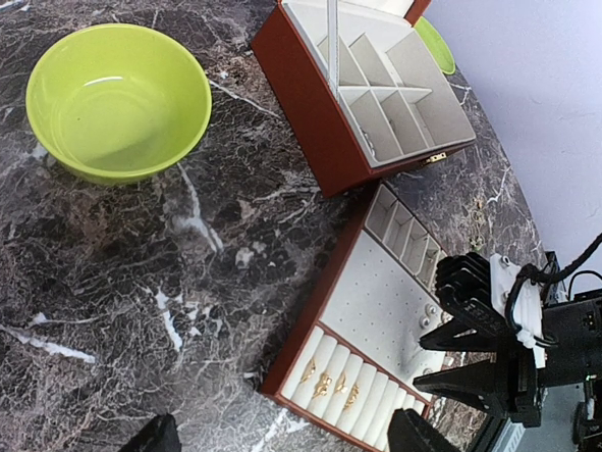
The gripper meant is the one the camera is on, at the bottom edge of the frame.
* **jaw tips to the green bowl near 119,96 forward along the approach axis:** 173 mm
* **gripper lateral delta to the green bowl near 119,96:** left 114 mm
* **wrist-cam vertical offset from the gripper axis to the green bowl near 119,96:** up 96 mm
